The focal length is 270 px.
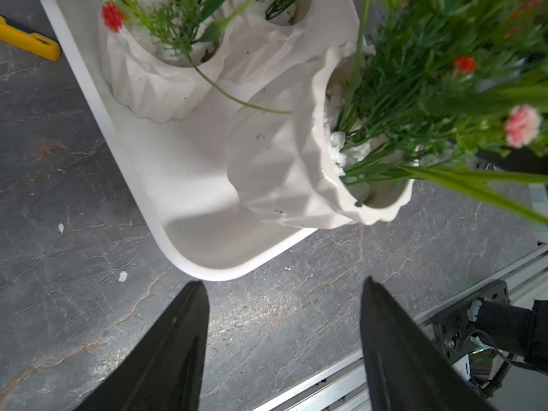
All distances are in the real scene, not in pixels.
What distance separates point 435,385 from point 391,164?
11.3 centimetres

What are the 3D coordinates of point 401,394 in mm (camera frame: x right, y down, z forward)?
(31, 44, 73)

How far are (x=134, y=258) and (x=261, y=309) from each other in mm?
141

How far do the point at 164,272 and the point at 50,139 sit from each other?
5.34 inches

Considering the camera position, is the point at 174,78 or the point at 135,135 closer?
the point at 174,78

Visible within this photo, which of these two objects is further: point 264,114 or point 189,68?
point 189,68

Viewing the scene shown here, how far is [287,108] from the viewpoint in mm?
138

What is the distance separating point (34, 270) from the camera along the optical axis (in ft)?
0.58

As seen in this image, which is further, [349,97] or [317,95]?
[349,97]

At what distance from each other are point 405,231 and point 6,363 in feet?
1.53

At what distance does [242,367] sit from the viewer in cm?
26.7

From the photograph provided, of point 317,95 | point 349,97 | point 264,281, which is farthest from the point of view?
point 264,281

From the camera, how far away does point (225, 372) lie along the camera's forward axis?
0.840 ft

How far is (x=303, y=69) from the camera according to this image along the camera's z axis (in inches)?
5.54

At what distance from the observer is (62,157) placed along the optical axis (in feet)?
0.64

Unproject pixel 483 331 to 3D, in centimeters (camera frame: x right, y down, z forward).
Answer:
(30.2, 17.3, 44.5)

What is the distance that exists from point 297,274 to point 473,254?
0.36m

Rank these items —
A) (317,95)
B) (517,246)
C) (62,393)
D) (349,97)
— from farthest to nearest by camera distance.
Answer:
(517,246) > (62,393) > (349,97) > (317,95)

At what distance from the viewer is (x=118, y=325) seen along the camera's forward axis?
20.5cm

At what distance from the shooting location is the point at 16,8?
0.19 meters

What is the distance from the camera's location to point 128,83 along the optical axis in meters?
0.20

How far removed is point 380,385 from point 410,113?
0.342 ft

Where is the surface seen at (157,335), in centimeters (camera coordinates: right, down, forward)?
(-2.9, 3.0, 6.4)
